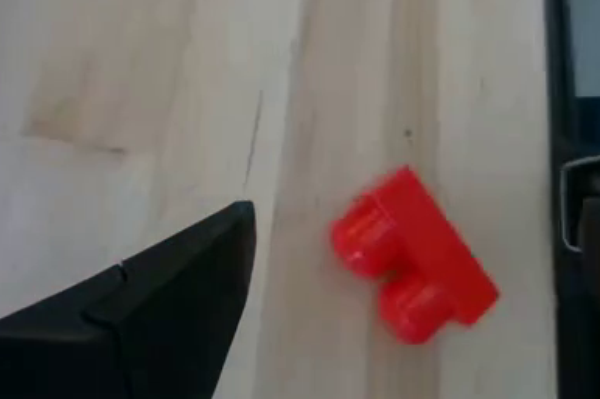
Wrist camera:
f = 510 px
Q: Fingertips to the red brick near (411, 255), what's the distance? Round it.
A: approx. 3 inches
